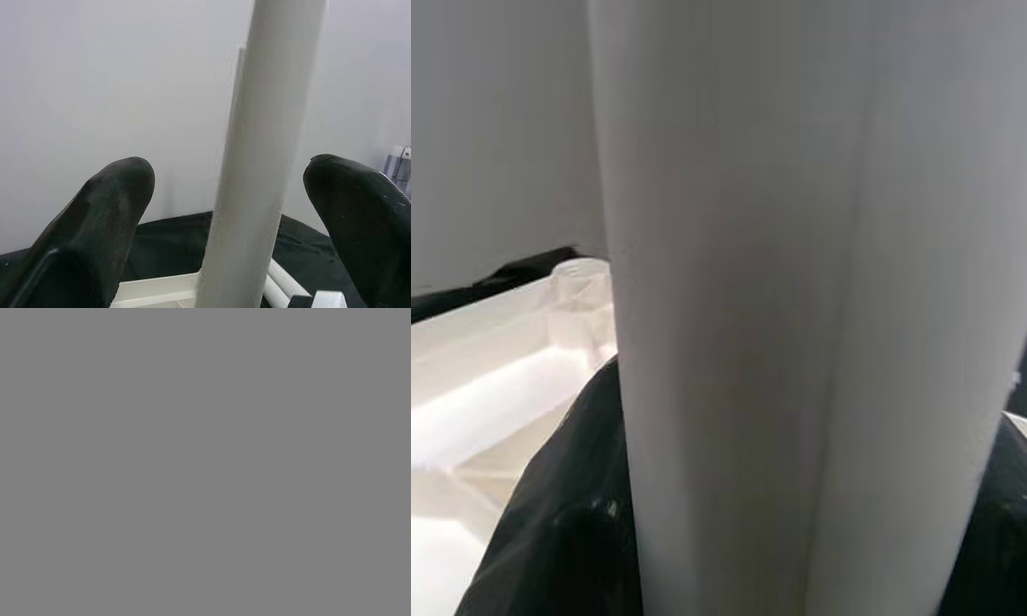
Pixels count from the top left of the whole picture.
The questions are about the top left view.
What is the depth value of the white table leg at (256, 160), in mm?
80
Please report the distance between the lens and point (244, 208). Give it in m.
0.083
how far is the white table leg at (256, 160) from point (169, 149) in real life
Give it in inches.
21.4
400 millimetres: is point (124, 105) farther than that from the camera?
yes
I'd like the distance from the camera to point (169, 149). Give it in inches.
24.1
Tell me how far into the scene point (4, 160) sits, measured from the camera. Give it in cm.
42.9
